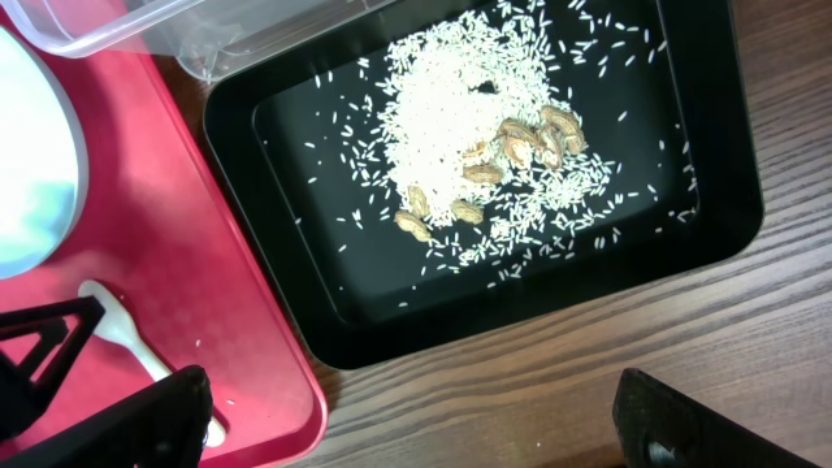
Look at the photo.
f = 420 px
1. What's the distance between the gripper's fingertips and the black tray near (x=342, y=291)? Report lengths in inches. Roughly is fine.
8
